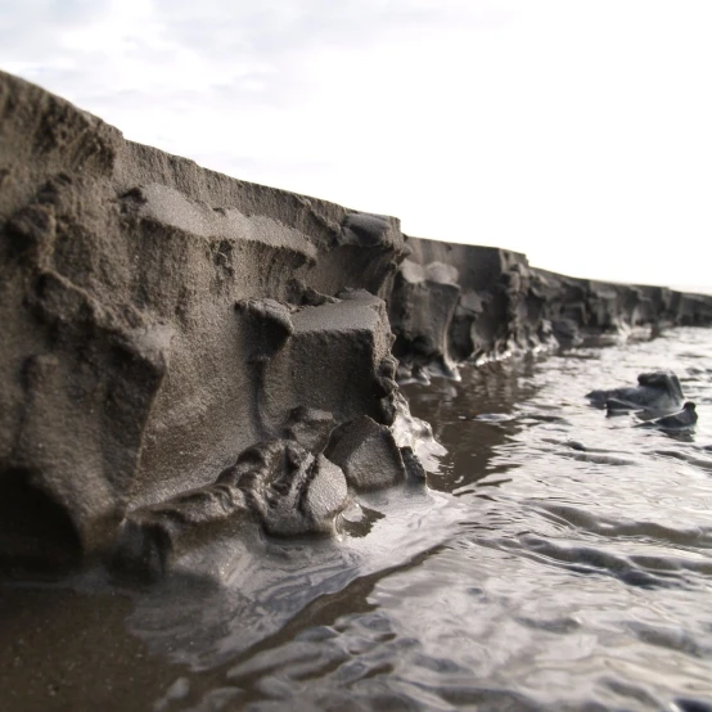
Of pixel (323,345) and the rock in water seen at (643,395), the more remote from the camera is the rock in water seen at (643,395).
Pixel (158,587) has a depth from the camera of 66 cm.
The z-distance from the camera to pixel (179,576) is 67 cm.
From where the picture was taken, pixel (57,467) is about 64 cm away.
